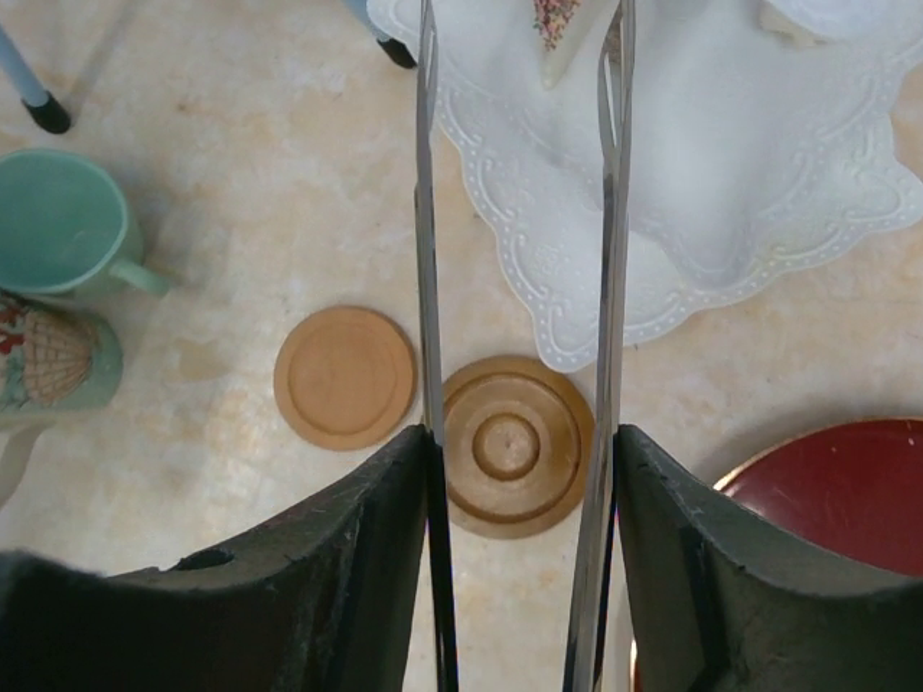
Question: Is the cream mug seen at <20, 362> inside the sphere of radius 0.4 m centered on the gripper fingertips?
Answer: yep

Question: Should the robot move its gripper left or right to line up with the teal cup seen at <36, 225>?
Answer: left

Question: If the robot picked up the cream mug seen at <20, 362> and carried it over to the teal cup seen at <36, 225>, would it move up or down in the image?
Answer: up

